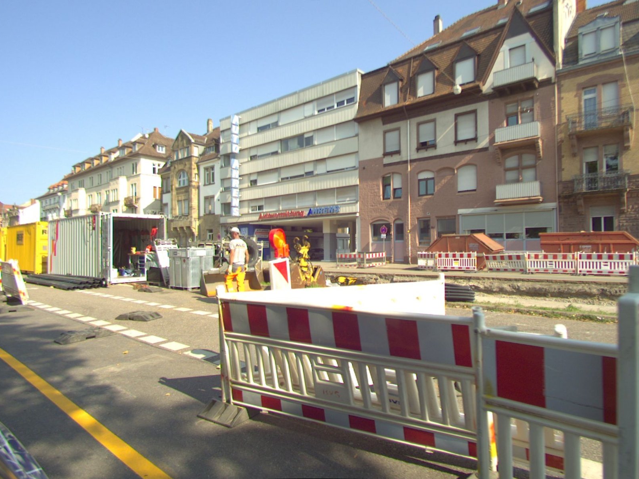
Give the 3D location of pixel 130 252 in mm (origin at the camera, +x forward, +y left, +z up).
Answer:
(17989, 8553, -574)

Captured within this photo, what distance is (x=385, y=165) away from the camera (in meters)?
31.9

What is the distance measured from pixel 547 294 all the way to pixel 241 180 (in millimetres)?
35324

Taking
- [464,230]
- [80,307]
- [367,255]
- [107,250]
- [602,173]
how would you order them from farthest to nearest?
[367,255] → [464,230] → [602,173] → [107,250] → [80,307]

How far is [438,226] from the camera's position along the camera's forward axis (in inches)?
1155

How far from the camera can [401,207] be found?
1221 inches

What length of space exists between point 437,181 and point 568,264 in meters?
11.3

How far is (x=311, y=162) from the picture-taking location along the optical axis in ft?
121

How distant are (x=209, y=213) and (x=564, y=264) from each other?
38054mm

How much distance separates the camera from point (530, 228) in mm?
25001

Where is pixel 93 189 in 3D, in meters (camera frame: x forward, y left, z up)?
(71.45, 40.69, 8.71)

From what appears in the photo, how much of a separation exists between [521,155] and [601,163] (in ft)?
14.3

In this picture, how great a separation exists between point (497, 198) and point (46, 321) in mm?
24769

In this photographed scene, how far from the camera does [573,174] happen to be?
2343cm

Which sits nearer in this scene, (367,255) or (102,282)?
(102,282)

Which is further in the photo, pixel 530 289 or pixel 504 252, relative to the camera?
pixel 504 252

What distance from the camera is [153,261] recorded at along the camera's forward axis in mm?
13839

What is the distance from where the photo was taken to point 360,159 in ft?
110

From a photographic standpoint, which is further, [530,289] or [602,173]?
[602,173]

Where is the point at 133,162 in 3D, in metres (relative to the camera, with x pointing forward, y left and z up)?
(61.55, 28.86, 11.60)

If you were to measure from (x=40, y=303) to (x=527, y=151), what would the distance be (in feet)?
86.0

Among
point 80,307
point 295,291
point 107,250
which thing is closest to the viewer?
point 80,307

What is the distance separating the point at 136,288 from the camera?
13280 millimetres
